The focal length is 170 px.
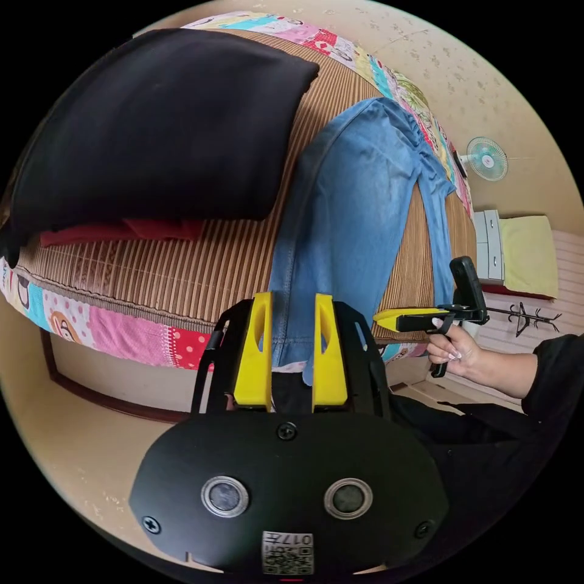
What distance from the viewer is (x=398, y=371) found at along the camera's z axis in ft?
5.392

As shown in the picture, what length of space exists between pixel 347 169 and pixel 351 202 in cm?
7.3

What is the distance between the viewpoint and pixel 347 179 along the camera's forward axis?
0.272 meters

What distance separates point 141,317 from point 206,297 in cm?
11.1

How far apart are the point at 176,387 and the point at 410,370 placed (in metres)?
2.479

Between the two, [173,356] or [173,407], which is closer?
[173,356]

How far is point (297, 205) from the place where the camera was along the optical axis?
9.33 inches

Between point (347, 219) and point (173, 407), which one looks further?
point (173, 407)

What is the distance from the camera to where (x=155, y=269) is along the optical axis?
19.9 cm

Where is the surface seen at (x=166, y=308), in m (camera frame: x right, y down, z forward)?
(-0.182, 0.015, 0.206)

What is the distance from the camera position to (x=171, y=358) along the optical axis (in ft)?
0.739

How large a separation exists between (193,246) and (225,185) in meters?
0.153

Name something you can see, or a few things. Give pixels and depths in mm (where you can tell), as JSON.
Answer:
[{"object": "black pillow", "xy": [164, 121]}, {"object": "red cloth", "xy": [121, 231]}, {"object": "fan", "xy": [486, 159]}, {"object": "blue jeans", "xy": [353, 213], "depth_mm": 283}, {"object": "brown bamboo mat", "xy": [182, 268], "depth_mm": 214}, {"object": "patterned sheet", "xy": [121, 334]}]

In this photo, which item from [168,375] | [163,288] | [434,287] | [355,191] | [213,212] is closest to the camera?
[213,212]

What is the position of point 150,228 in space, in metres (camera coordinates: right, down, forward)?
(-0.166, -0.080, 0.146)

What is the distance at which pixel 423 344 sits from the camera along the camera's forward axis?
20.58 inches

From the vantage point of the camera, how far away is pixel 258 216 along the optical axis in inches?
5.22

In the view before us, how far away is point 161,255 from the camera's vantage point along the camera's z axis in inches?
7.92
